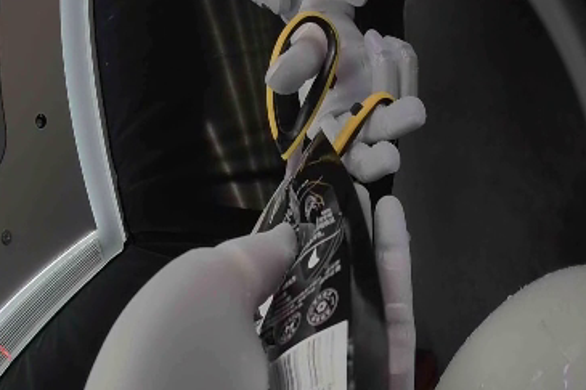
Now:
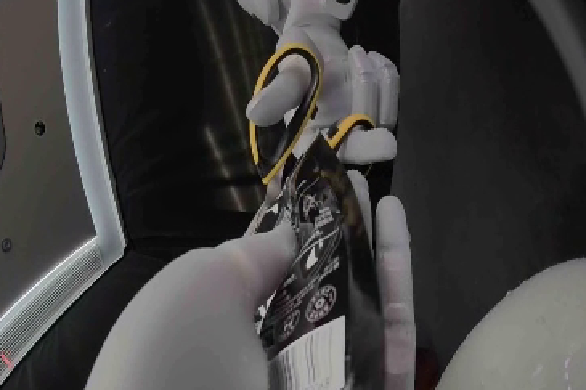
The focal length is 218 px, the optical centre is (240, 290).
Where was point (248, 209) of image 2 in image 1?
[249, 206]
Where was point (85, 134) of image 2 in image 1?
[87, 127]
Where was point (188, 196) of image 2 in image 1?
[189, 191]
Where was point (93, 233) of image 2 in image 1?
[93, 227]
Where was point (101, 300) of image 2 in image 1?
[101, 294]
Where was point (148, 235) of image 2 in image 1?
[149, 229]
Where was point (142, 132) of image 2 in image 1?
[143, 126]
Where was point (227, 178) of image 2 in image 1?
[228, 174]
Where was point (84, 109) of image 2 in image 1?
[85, 102]
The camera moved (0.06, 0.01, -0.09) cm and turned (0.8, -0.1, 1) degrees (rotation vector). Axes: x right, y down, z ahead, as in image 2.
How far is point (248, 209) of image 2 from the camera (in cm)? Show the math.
Same point in image 1: (249, 206)
Lens distortion: too large to triangulate
Estimated depth ≈ 113.8 cm
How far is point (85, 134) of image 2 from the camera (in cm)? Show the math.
Same point in image 1: (87, 127)
Lens distortion: too large to triangulate
Estimated depth ≈ 98.4 cm
